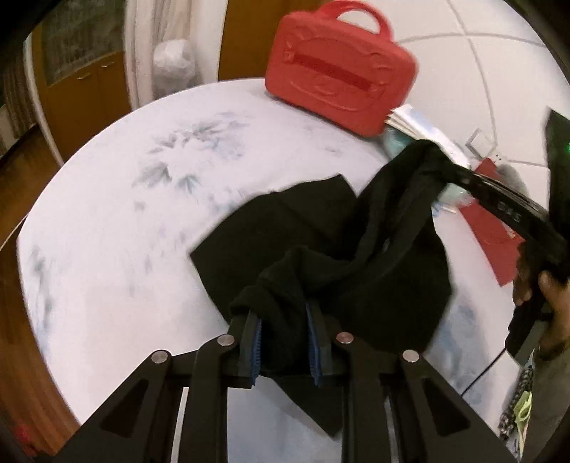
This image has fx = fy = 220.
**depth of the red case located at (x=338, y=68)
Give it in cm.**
Looks like 31.1 centimeters.

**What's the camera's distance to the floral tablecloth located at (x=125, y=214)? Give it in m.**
Looks like 0.228 meters.

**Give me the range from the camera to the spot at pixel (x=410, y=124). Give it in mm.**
Maybe 313 millimeters.

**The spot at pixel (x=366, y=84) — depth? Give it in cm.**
31.4 centimeters, roughly.

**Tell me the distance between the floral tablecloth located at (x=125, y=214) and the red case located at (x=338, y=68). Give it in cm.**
Close to 43.7 centimeters.

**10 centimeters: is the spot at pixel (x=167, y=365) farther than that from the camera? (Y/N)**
N.

